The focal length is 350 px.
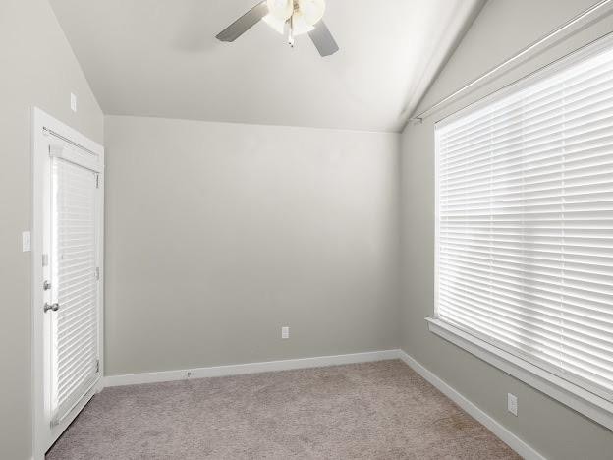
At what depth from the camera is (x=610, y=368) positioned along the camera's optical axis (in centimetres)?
166

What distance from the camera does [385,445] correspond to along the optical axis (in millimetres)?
2256

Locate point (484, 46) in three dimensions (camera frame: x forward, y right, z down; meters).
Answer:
(2.43, 1.23, -1.26)

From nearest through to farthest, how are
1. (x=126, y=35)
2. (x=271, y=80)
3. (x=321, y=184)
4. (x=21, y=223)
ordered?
(x=21, y=223), (x=126, y=35), (x=271, y=80), (x=321, y=184)

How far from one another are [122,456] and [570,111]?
3.24m

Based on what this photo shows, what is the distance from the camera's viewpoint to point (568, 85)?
1873 mm

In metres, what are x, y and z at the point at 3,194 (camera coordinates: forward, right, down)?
(1.77, -1.51, -0.18)

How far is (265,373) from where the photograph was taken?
3.33 m

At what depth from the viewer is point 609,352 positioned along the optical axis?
1.66m

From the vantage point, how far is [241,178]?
132 inches

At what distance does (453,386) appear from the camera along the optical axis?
2.80 metres

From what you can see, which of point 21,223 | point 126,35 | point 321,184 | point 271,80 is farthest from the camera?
point 321,184

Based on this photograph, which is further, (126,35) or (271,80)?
(271,80)

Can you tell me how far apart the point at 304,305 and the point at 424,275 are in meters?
1.19

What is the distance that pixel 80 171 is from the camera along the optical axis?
256 centimetres

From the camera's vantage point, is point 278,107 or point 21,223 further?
point 278,107

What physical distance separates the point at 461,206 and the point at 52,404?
3.11 meters

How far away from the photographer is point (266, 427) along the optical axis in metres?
2.47

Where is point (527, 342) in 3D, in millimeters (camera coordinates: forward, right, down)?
(2135, 1331, 679)

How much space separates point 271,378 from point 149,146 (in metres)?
2.36

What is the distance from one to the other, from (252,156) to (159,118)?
0.88m

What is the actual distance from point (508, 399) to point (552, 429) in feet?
1.02

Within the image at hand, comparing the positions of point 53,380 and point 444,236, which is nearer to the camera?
point 53,380
